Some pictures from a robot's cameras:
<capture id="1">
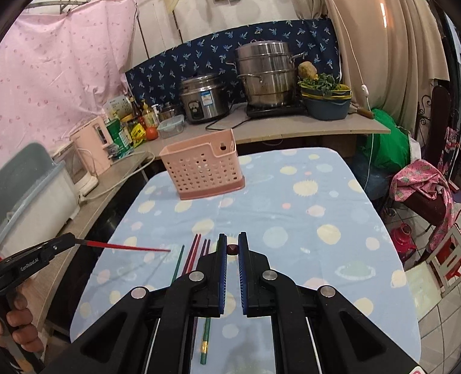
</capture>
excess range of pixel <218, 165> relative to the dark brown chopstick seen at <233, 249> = 32.8cm
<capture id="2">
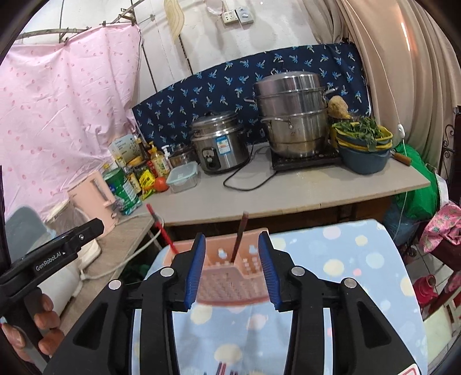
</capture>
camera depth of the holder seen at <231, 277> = 26.6cm
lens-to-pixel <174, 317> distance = 32.2cm
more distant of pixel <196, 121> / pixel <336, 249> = Pixel <196, 121>
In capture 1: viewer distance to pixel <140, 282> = 31.8cm
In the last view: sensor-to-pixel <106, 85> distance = 70.0cm
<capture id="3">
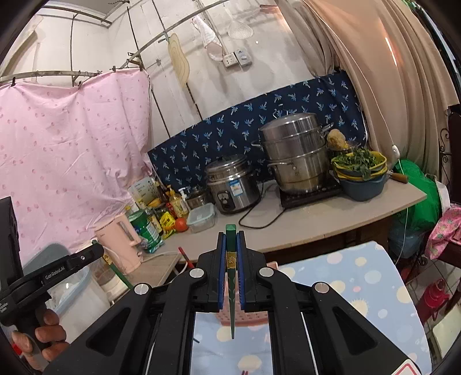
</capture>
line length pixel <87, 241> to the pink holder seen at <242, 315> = 65.8cm
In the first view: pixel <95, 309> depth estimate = 26.6cm
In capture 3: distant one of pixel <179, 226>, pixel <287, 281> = Pixel <179, 226>
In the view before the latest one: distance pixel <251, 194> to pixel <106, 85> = 102.1cm
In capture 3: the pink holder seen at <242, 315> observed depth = 34.8cm
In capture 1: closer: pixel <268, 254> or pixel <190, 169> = Pixel <268, 254>
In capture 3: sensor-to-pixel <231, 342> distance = 32.1cm
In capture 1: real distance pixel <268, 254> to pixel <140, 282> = 26.5cm
